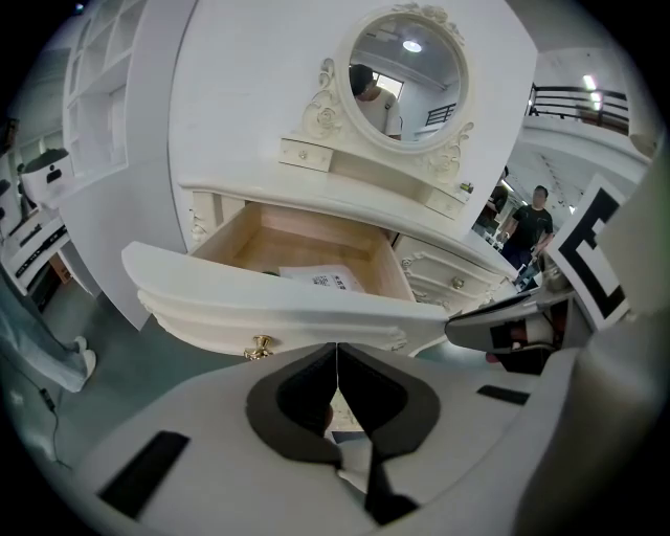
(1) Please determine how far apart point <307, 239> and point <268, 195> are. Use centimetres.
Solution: About 16.1 centimetres, straight-line.
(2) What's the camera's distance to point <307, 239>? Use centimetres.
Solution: 38.4 centimetres from the camera.
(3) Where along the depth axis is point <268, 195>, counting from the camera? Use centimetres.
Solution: I'd estimate 23.5 centimetres.
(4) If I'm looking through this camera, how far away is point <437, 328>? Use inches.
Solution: 6.1 inches, roughly.
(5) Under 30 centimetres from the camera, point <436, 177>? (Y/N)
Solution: N
